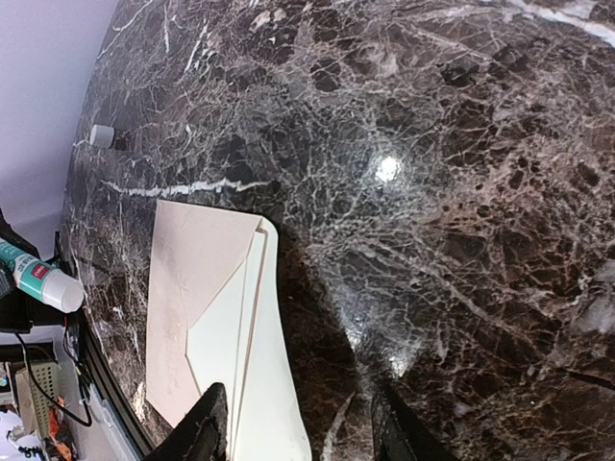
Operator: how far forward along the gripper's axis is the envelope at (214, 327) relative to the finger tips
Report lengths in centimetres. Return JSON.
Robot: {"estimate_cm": 6.5}
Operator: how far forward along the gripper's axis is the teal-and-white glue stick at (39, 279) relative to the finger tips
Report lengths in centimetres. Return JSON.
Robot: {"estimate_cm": 5.9}
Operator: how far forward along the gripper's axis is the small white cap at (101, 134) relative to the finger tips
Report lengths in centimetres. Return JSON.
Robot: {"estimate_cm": 25.1}
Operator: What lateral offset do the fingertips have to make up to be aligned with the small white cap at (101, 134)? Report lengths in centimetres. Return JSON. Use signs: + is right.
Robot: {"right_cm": -21.2}
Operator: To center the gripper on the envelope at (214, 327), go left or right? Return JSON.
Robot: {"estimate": "left"}
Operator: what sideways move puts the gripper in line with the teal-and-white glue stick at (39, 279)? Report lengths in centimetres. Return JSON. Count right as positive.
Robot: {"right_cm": -15.0}
